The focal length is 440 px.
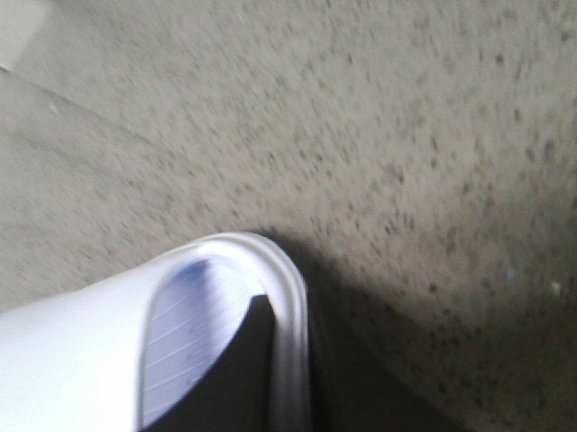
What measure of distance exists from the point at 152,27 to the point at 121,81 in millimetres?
39

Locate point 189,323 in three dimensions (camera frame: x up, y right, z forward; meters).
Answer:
(-0.036, -0.032, 0.137)

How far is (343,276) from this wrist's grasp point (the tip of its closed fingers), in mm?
30

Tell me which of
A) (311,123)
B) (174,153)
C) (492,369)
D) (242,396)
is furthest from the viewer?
(174,153)

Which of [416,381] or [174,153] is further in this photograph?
[174,153]

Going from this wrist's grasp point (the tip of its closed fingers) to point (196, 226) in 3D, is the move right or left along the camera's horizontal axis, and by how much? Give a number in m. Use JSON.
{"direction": "left", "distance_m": 0.043}

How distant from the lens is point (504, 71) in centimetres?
12.7

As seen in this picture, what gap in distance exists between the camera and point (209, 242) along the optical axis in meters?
0.137

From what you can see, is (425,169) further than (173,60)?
No

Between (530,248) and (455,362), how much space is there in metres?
0.034

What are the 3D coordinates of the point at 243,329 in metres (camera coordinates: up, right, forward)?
(-0.026, -0.010, 0.095)

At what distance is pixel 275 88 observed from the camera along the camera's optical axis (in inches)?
7.38

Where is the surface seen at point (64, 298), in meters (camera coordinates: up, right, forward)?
(-0.044, -0.109, 0.212)

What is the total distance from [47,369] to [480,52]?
18.8 centimetres

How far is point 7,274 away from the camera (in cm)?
30.7

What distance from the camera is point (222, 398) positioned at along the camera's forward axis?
70mm

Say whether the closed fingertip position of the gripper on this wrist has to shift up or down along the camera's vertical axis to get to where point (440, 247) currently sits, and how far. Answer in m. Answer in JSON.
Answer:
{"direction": "up", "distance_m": 0.020}

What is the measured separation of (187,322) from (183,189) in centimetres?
8.6

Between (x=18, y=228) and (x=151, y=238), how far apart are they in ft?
0.544

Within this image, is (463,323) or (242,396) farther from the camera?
(463,323)

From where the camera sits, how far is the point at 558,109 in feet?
0.378

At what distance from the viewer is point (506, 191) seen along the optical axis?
0.118 meters

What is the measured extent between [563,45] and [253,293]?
107 millimetres

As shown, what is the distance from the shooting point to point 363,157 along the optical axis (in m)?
0.149

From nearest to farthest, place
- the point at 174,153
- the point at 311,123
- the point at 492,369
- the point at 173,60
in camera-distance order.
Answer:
the point at 492,369, the point at 311,123, the point at 174,153, the point at 173,60

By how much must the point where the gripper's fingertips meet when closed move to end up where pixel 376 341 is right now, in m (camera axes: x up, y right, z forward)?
(-0.007, 0.024, 0.011)

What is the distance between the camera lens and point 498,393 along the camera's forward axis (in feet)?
0.347
